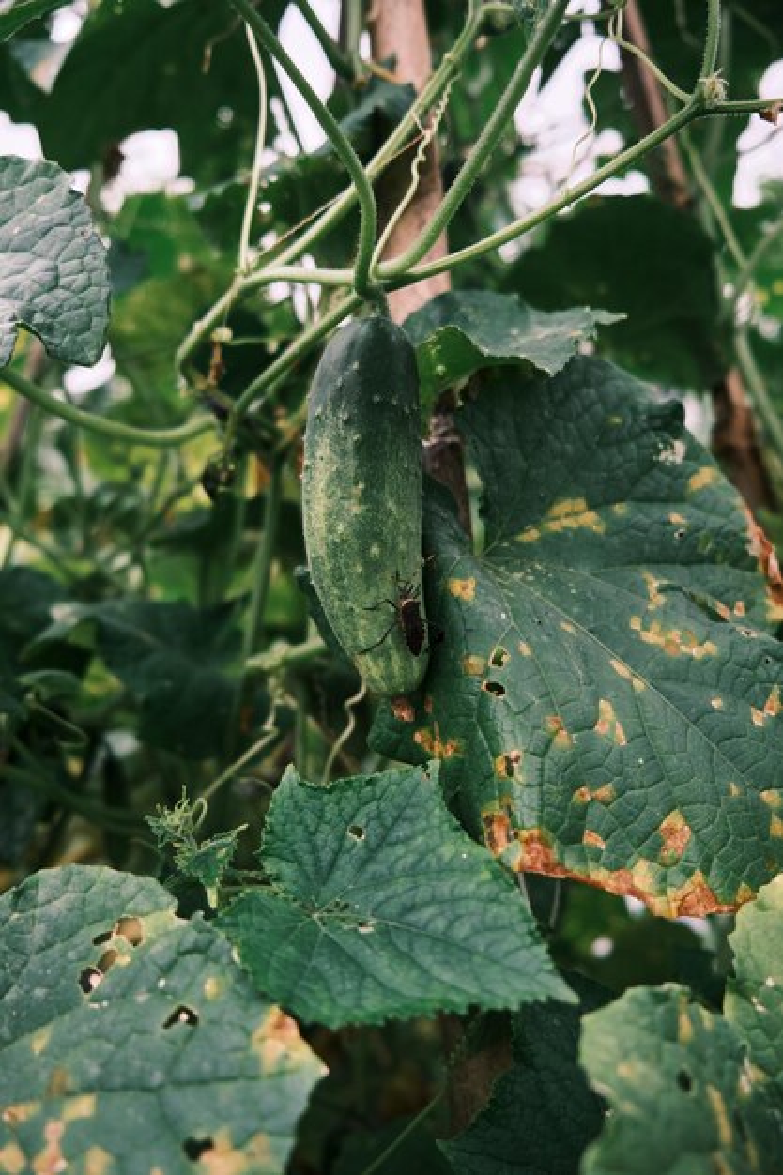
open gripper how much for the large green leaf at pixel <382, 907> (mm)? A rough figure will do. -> 94 millimeters wide.
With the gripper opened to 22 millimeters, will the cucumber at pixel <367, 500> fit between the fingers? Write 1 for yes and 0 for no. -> 0
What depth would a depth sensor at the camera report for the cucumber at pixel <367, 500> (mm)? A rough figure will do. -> Estimated at 720 millimeters.
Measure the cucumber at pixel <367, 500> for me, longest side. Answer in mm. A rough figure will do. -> 151 millimeters, roughly.
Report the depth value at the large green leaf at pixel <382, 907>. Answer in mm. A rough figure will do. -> Close to 642 millimeters.
